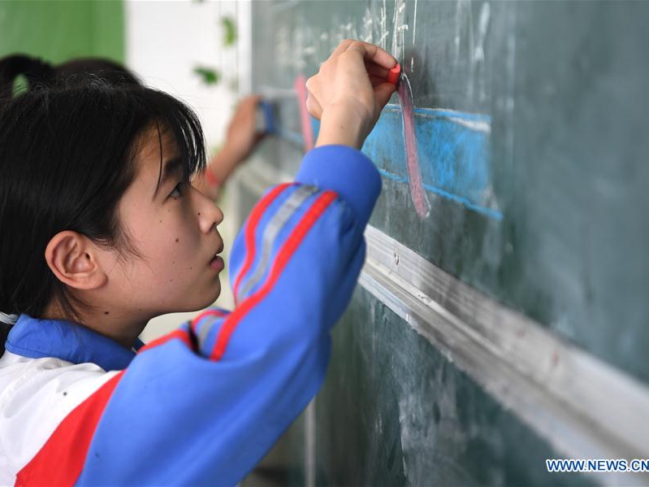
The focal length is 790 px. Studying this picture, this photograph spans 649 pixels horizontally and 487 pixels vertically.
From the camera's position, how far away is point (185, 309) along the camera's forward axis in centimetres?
83

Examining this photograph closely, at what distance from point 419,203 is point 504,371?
8.6 inches

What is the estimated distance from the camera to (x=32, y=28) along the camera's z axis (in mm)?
2321

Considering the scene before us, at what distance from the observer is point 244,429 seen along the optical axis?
59 centimetres

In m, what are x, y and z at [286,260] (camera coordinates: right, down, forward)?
(-0.03, 0.01, 0.56)

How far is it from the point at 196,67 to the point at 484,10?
1.95 metres

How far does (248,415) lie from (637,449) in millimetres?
281

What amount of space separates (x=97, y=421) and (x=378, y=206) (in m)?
0.39

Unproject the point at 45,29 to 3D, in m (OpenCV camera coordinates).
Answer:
(-0.83, -0.64, 2.35)

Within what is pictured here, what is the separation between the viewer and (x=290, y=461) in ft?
5.52

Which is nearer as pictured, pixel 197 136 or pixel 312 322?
pixel 312 322

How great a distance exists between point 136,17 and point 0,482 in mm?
2013

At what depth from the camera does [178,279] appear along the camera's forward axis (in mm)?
796

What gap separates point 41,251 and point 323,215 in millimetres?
350

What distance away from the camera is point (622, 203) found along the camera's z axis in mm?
406

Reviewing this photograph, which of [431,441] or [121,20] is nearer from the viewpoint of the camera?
[431,441]

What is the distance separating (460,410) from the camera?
24.0 inches

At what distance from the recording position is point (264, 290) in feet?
1.83

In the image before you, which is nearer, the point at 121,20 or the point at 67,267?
the point at 67,267

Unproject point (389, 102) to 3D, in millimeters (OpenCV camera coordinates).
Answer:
(65, -140, 791)

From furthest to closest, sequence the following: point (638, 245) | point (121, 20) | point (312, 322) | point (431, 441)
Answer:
1. point (121, 20)
2. point (431, 441)
3. point (312, 322)
4. point (638, 245)

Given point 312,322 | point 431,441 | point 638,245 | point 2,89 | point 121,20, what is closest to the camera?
point 638,245

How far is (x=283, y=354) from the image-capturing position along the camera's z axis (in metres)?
0.55
